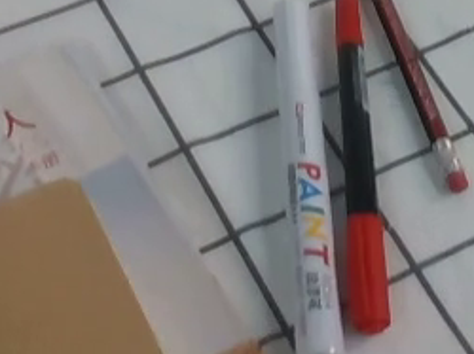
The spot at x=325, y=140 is 0.000 meters above the tabletop.
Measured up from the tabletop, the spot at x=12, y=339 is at 0.035 meters.
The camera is 0.339 meters above the tabletop.
